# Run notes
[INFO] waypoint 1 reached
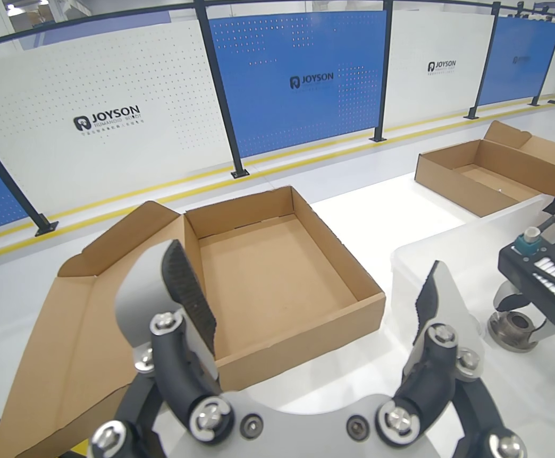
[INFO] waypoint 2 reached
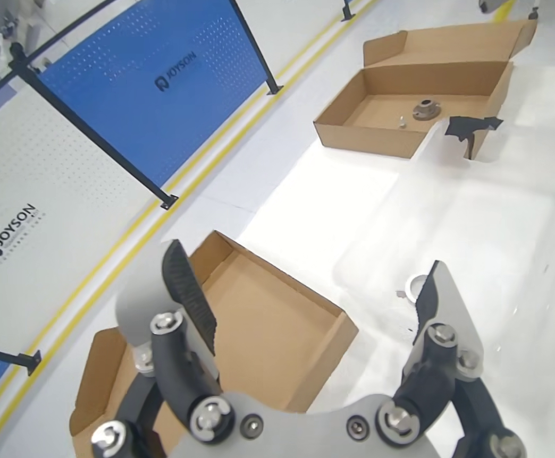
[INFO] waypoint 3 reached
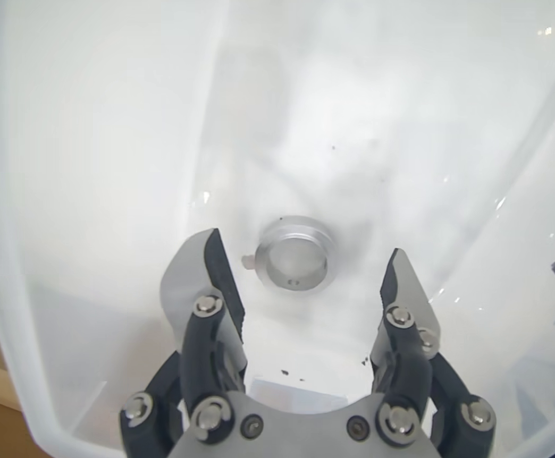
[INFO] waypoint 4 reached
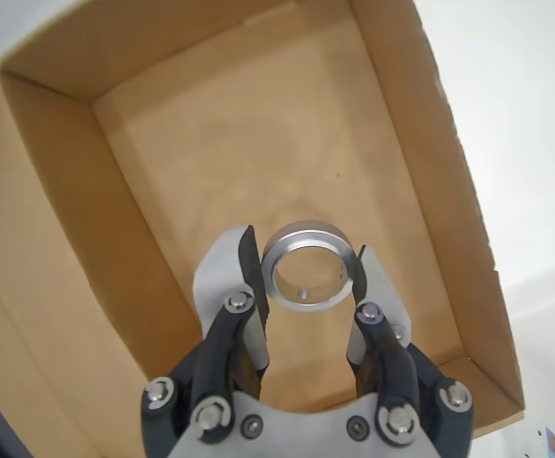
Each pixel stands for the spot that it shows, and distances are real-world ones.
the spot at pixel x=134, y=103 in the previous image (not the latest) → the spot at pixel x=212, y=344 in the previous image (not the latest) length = 0.13 m
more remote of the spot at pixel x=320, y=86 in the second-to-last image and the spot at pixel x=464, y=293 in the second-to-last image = the spot at pixel x=464, y=293 in the second-to-last image
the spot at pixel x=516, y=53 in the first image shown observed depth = 2.43 m
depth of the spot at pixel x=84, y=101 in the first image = 1.59 m
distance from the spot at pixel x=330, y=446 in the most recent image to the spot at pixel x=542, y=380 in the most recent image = 0.30 m
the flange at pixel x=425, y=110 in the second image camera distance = 0.50 m
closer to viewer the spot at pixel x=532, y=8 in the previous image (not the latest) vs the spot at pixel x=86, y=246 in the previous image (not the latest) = the spot at pixel x=532, y=8 in the previous image (not the latest)
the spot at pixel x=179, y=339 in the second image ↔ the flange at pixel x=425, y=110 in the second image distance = 0.60 m
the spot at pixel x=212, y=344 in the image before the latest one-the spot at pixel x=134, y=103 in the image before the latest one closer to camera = the spot at pixel x=212, y=344 in the image before the latest one
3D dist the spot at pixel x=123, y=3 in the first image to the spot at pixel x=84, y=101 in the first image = 0.74 m
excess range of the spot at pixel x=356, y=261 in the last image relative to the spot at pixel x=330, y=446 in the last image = 0.07 m
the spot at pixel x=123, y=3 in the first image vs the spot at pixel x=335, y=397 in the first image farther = the spot at pixel x=123, y=3 in the first image
